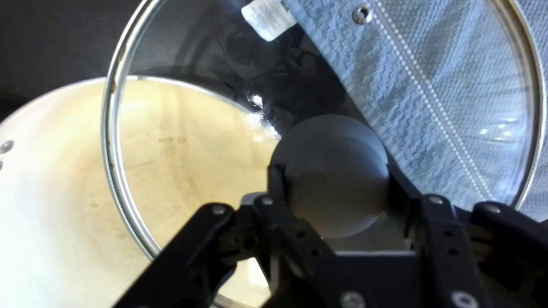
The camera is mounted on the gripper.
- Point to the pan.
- (x=64, y=192)
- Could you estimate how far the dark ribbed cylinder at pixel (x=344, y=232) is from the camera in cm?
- Not in view
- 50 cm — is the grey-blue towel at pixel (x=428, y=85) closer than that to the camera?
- Yep
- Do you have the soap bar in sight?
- Nope
